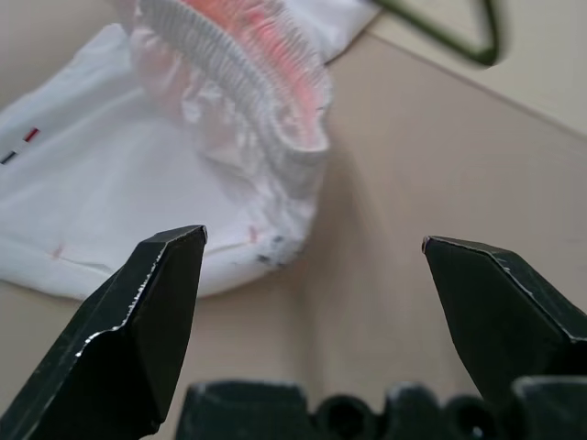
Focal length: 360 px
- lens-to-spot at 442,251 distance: 3.8 inches
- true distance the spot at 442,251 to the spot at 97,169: 9.4 inches
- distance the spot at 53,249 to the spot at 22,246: 0.9 inches
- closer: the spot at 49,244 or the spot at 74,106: The spot at 49,244
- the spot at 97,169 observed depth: 9.9 inches
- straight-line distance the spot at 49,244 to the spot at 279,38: 7.4 inches
